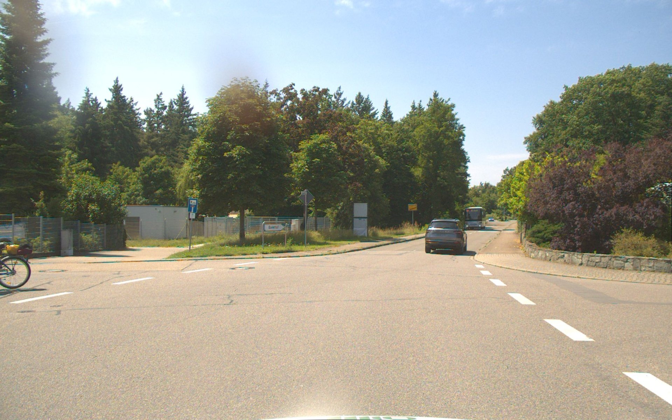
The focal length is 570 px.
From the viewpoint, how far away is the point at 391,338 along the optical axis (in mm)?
7111

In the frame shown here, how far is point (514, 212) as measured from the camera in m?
30.2

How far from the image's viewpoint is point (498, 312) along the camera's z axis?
9057 mm

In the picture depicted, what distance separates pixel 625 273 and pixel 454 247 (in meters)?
10.2

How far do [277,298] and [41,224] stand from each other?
668 inches

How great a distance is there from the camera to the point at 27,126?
27732 mm

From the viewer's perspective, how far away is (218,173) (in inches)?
1278

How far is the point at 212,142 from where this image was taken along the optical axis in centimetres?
3510

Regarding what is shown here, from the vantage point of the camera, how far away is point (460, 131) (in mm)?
78930

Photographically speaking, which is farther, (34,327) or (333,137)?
(333,137)

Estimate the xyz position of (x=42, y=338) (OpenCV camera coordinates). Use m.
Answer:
(-3.75, 1.58, 7.08)

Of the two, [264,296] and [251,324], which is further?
[264,296]

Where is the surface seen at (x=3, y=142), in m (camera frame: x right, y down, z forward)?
(-16.47, -2.97, 27.52)

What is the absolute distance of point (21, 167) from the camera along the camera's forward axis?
27.3 metres

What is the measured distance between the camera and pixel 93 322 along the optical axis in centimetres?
814

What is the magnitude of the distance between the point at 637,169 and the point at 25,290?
803 inches

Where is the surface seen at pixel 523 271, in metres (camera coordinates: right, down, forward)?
(5.46, 1.86, 16.94)

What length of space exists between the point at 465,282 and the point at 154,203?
223 ft

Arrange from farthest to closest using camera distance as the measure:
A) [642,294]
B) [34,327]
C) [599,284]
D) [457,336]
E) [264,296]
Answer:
1. [599,284]
2. [642,294]
3. [264,296]
4. [34,327]
5. [457,336]

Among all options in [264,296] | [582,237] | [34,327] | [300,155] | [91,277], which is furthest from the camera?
[300,155]

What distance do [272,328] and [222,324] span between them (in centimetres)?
73

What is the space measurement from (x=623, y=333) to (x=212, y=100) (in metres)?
30.9
